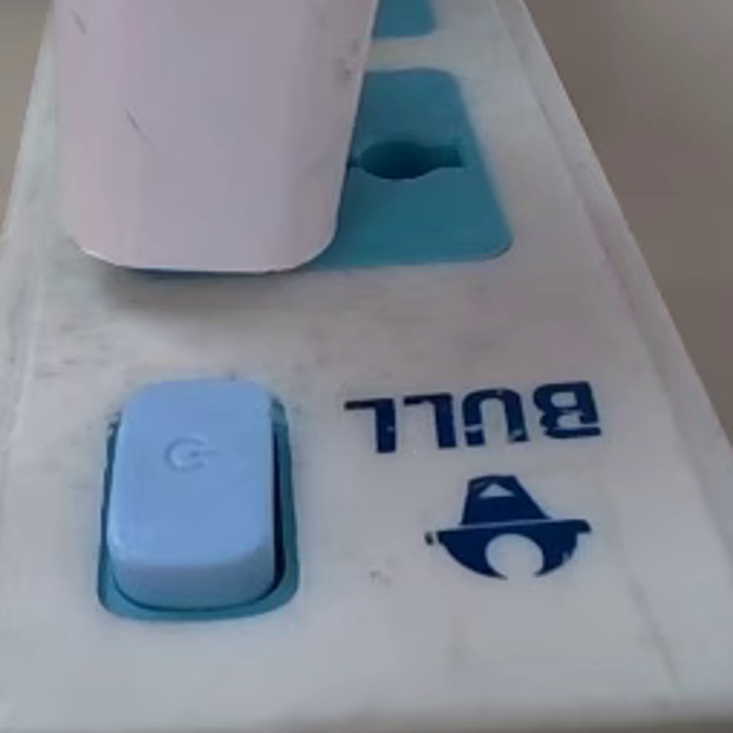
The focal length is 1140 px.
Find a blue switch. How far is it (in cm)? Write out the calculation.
Location: (191, 518)
Edge pixels: (111, 494), (275, 494)
Apparent size = 275 − 111 = 164 px
True size ≈ 1.1 cm
Depth = focal length × true size / apparent size = 1140 × 1.1 / 164 = 7.6 cm
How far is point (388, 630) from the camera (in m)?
0.07
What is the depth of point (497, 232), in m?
0.10
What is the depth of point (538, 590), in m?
0.07
